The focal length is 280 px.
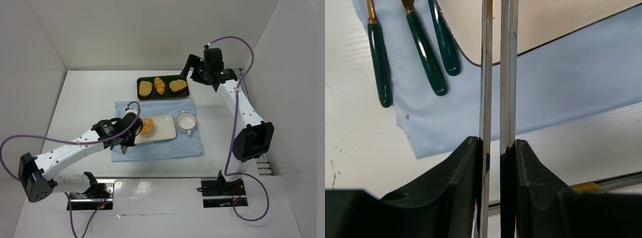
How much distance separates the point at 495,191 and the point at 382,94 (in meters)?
0.154

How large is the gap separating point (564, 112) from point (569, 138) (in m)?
0.032

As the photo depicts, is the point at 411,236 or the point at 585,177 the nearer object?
the point at 411,236

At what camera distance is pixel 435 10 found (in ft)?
0.824

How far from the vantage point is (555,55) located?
0.853 ft

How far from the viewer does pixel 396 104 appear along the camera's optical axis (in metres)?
0.291

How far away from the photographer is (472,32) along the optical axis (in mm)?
241

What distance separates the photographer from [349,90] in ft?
0.969

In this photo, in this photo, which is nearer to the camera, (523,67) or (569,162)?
(523,67)

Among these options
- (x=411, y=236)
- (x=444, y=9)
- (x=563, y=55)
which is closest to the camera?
(x=411, y=236)

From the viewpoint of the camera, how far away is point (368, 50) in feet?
0.920

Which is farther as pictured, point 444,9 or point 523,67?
point 523,67

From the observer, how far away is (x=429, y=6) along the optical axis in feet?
0.830

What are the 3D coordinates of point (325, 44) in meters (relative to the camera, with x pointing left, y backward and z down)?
(0.154, -0.282, -0.073)

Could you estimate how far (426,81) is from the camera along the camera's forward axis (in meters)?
0.280

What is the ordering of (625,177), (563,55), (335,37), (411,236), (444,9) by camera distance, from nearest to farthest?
(411,236)
(444,9)
(563,55)
(335,37)
(625,177)

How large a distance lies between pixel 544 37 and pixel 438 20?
0.097 metres

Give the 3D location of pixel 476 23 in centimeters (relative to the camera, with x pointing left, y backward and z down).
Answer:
(0.6, -24.2, -8.2)

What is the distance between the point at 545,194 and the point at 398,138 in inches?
10.10

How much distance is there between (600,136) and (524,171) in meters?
0.220

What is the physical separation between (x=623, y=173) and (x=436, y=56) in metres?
0.235

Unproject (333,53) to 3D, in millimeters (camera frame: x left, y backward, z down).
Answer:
(147, -285, -64)

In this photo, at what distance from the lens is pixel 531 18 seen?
9.56 inches
